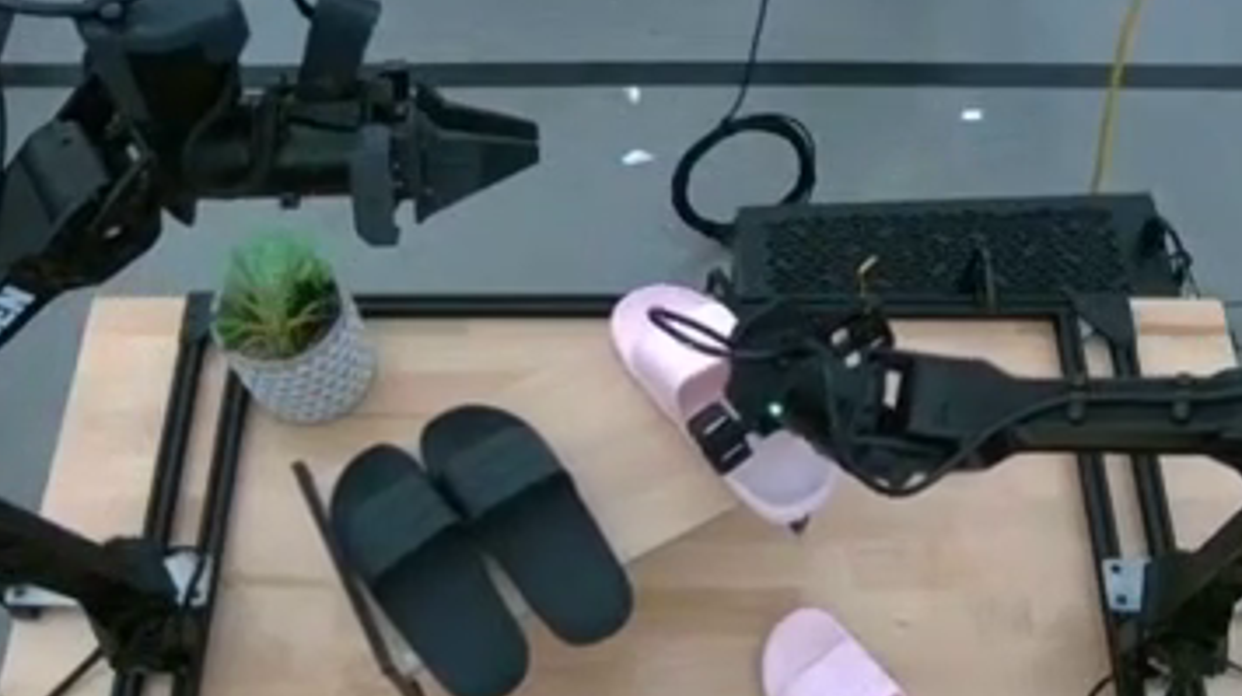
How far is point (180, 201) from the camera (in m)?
0.638
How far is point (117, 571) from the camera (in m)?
0.888
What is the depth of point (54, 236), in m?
0.577
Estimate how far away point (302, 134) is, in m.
0.605
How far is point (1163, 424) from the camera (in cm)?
67.8
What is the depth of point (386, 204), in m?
0.562
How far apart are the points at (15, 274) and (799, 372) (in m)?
0.465
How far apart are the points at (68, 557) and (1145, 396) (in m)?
0.756
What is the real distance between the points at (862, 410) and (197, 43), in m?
0.459
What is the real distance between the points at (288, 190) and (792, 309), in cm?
37.8
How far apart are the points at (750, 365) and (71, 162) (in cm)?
43.1
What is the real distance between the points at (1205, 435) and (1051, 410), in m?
0.090
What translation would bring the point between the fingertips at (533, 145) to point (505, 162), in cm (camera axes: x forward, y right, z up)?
-2.5, -1.3, -1.7
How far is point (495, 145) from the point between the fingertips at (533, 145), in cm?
3.8
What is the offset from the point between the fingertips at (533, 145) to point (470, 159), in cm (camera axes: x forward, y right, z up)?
-3.3, -3.2, -1.7
